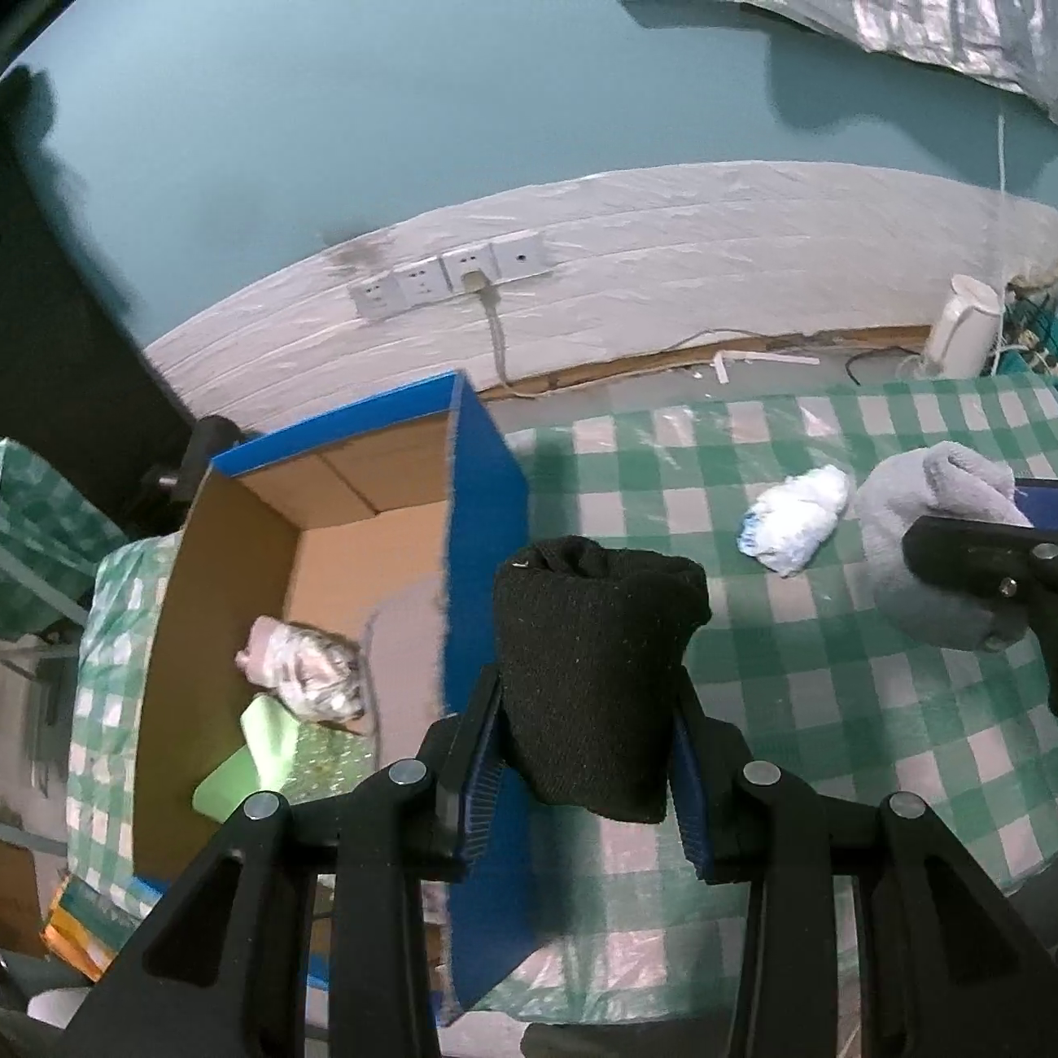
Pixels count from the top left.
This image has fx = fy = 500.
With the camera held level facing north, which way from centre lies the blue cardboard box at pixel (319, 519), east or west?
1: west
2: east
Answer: 1
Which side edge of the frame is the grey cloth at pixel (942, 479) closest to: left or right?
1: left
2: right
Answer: 2
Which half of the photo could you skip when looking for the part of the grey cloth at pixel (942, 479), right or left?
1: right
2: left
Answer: 2
